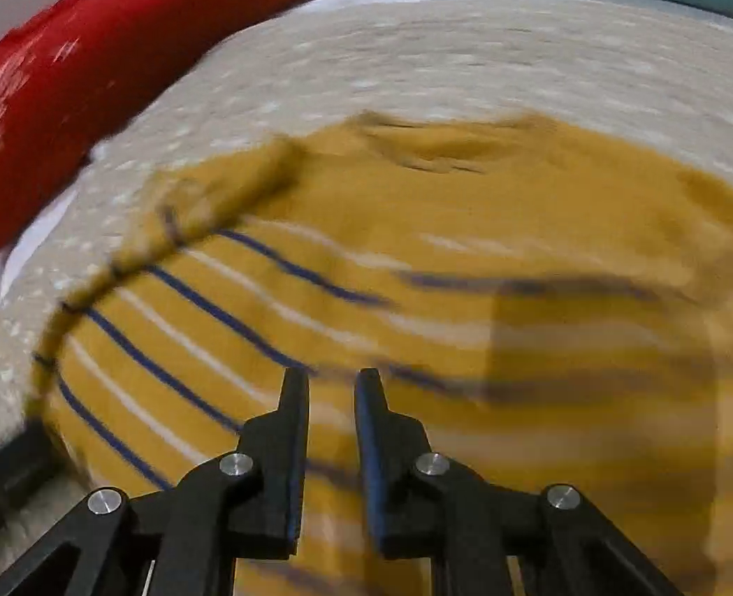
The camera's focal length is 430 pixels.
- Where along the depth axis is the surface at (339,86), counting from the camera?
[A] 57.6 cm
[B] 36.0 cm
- [B]
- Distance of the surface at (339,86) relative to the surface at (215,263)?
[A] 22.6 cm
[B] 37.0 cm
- [A]
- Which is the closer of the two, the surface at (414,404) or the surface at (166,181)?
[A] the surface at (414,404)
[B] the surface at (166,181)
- [A]
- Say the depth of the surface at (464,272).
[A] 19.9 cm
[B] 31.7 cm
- [A]
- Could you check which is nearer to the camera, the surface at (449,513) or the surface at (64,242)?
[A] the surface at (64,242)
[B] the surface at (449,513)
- [B]
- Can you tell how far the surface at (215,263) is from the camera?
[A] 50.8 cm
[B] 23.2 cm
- [B]
